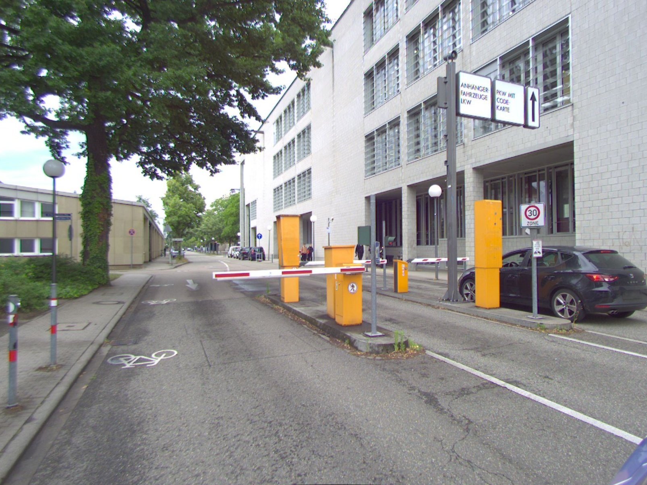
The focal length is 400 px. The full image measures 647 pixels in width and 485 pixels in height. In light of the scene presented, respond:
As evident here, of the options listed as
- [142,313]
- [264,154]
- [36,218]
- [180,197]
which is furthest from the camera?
[264,154]

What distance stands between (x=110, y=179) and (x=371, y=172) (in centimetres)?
1683

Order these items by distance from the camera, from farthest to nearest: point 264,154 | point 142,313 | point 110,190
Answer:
point 264,154 → point 110,190 → point 142,313

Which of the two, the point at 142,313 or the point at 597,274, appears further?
the point at 142,313

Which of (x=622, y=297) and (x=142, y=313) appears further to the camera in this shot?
(x=142, y=313)

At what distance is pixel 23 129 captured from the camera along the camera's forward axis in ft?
56.9

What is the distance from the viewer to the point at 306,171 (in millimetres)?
39805

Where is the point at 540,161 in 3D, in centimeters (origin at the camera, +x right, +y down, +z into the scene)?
(931, -335, 1680)

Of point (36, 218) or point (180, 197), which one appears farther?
point (180, 197)

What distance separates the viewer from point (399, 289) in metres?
11.4

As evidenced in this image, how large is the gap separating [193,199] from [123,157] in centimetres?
2645

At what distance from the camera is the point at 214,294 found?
12.8 m

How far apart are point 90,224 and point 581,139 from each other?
17.2 metres

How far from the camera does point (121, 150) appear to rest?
20.3 metres

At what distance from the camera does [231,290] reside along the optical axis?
45.1 ft

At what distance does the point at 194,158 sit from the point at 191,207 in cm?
2332

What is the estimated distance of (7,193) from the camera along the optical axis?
2931 cm

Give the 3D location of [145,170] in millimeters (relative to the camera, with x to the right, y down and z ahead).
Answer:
(-9408, -3654, 21555)

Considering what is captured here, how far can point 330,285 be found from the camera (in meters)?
7.65

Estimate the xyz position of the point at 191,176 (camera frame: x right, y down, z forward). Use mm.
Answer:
(-15607, -7499, 48032)

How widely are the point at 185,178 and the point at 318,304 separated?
43041 millimetres

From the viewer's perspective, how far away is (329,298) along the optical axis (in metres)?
7.65

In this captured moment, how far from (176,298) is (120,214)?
23.0 metres
